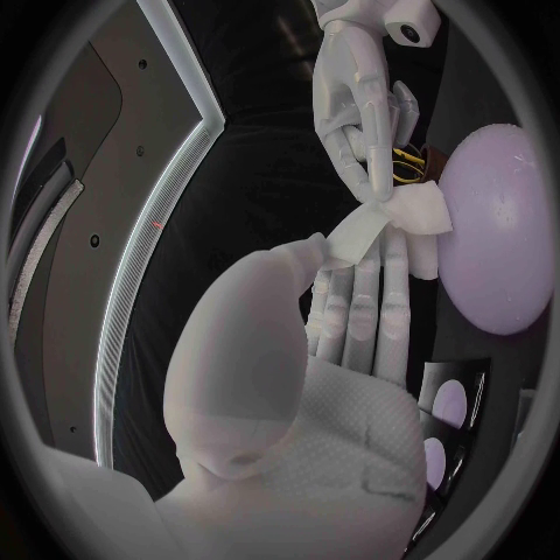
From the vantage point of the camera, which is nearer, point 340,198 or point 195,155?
point 340,198

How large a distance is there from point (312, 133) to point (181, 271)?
1.075m

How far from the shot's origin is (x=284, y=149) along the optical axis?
833 mm

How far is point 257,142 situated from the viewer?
3.086ft

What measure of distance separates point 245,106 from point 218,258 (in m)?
0.999

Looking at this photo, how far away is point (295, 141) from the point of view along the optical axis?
815 mm

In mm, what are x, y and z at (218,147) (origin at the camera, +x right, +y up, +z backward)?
(-537, 906, -1096)

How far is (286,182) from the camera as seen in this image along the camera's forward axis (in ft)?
2.553

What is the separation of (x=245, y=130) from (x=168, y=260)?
38.88 inches

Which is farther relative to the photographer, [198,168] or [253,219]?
[198,168]

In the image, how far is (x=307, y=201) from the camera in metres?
0.719

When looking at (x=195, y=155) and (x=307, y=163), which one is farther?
(x=195, y=155)

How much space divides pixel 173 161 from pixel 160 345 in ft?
3.633

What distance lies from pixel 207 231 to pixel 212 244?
0.346 feet

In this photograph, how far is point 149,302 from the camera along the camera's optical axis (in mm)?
917

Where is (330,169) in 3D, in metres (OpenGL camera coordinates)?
(0.251, 0.458, -0.713)

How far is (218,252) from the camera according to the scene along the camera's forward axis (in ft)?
2.719

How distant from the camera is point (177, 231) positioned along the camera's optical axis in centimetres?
100.1

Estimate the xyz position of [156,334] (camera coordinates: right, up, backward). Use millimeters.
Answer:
(-838, -288, -838)

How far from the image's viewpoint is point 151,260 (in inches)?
40.15

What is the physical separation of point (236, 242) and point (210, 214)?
12.24 inches
